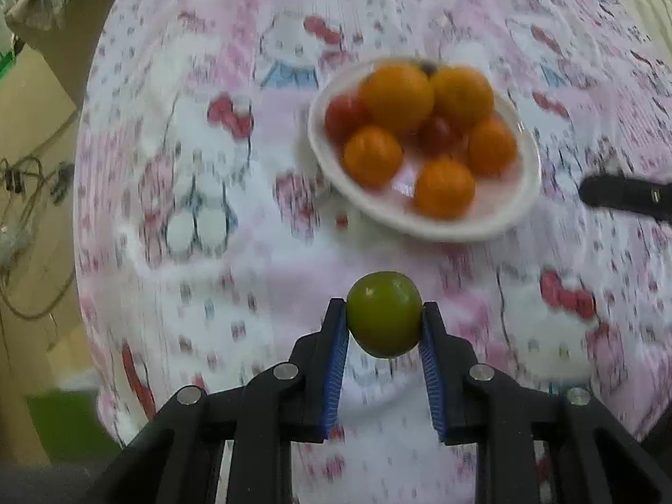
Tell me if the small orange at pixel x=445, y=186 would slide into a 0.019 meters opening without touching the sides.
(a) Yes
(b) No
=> b
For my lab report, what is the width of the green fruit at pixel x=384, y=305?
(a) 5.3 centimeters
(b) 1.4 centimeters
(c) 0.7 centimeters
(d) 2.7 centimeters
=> d
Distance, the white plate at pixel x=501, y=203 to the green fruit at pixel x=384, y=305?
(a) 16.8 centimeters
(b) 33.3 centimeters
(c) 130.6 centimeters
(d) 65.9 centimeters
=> a
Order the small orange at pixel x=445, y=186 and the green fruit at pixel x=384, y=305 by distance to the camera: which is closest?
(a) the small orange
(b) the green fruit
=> b
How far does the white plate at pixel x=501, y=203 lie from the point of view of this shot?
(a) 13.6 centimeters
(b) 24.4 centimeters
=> b
